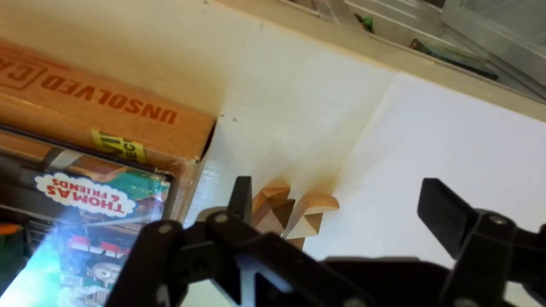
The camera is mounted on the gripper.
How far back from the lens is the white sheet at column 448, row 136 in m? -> 0.234
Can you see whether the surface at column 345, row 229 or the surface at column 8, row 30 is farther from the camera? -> surface at column 345, row 229
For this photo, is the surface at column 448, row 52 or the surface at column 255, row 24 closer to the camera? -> surface at column 255, row 24
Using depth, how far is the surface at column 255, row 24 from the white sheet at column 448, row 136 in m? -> 0.161
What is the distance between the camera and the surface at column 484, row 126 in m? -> 0.228
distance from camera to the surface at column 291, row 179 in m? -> 0.263
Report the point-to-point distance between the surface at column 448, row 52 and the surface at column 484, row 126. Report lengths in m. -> 0.676
